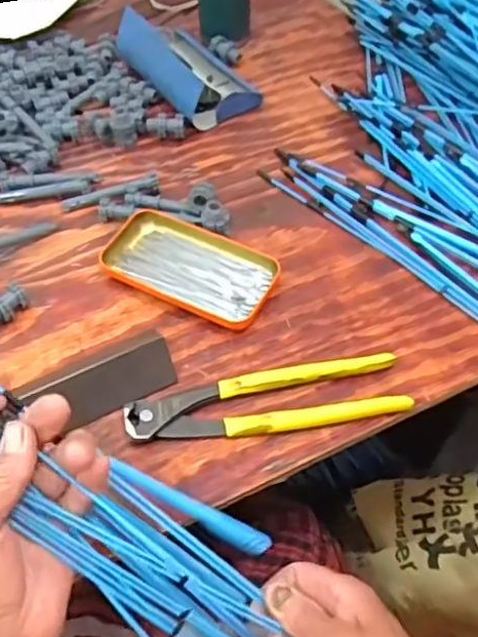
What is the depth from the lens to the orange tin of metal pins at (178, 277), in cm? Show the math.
Edge pixels: (115, 235), (265, 301)
Actual size across the line of sight ≈ 14.0 cm
Apparent size = √((265 − 115)² + (301 − 235)²) = 164 px
Focal length ≈ 630 px
Depth = focal length × actual size / apparent size = 630 × 14.0 / 164 = 53.8 cm
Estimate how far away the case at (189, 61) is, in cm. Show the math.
Edge pixels: (124, 9), (248, 112)
Actual size across the line of sight ≈ 17.4 cm
Apparent size = √((248 − 124)² + (112 − 9)²) = 161 px
Depth = focal length × actual size / apparent size = 630 × 17.4 / 161 = 68.1 cm
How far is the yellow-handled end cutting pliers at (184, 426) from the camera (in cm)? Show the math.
Edge pixels: (134, 441), (407, 397)
Actual size across the line of sight ≈ 20.0 cm
Apparent size = √((407 − 134)² + (441 − 397)²) = 277 px
Depth = focal length × actual size / apparent size = 630 × 20.0 / 277 = 45.5 cm
